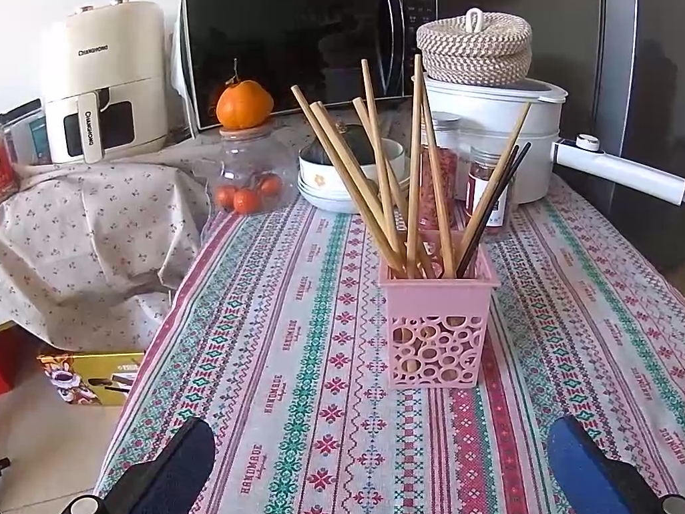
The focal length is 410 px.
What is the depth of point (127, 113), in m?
0.54
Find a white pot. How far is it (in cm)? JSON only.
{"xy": [489, 111], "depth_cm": 47.9}
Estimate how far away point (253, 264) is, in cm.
46.8
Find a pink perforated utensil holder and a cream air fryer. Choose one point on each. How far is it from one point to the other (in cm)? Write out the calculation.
Pink perforated utensil holder: at (436, 319), depth ≈ 27.7 cm
Cream air fryer: at (103, 57), depth ≈ 45.7 cm
Difference across the image ≈ 64.0 cm
Depth difference = 45.7 − 27.7 = 18.0 cm
Distance = √(difference across the image² + depth difference²) = √(64.0² + 18.0²) = 66.5 cm
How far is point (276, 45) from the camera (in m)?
0.55
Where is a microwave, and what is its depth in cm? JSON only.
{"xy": [292, 27], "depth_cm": 54.3}
